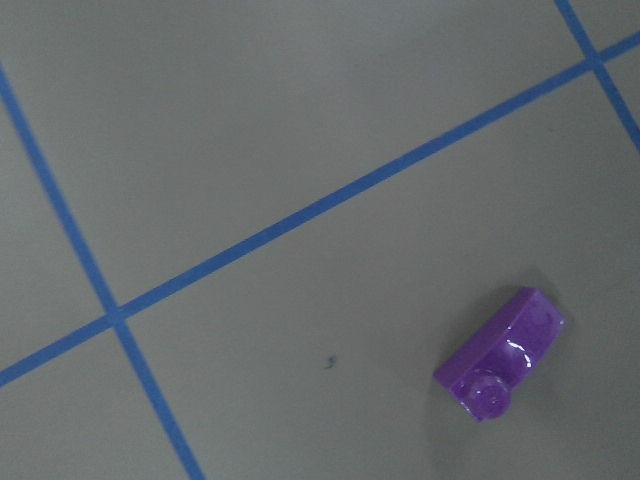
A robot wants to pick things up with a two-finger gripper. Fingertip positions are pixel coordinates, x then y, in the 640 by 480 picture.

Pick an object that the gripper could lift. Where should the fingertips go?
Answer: [[474, 322], [528, 378]]

